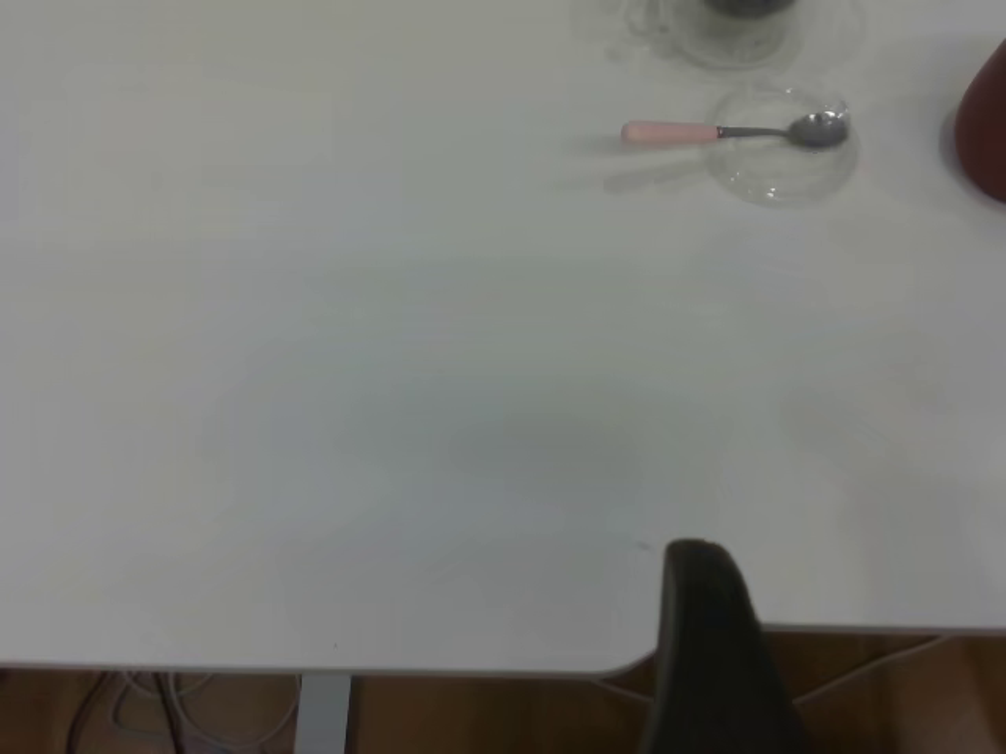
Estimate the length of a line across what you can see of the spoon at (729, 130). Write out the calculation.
Actual size ≈ 13.3 cm
Edges: (621, 130), (848, 130)
Size in the image = 848 - 621 = 227 px
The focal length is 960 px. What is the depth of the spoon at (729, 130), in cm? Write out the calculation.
Depth = focal length × actual size / size in the image = 960 × 13.3 / 227 = 56.2 cm
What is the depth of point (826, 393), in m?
0.505
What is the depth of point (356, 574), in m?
0.466
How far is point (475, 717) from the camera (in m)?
1.223
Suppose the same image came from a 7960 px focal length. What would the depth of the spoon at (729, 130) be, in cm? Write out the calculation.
Depth = focal length × actual size / size in the image = 7960 × 13.3 / 227 = 466.4 cm
